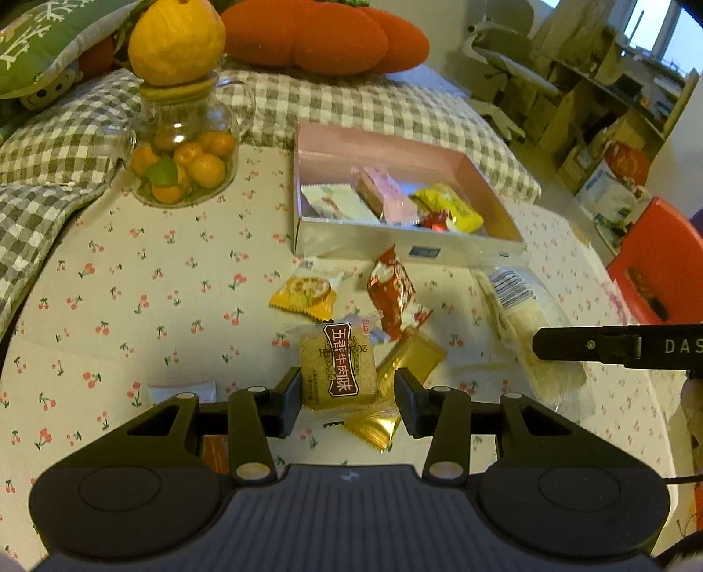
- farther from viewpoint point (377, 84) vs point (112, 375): point (377, 84)
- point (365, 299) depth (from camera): 29 centimetres
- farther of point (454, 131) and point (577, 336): point (454, 131)
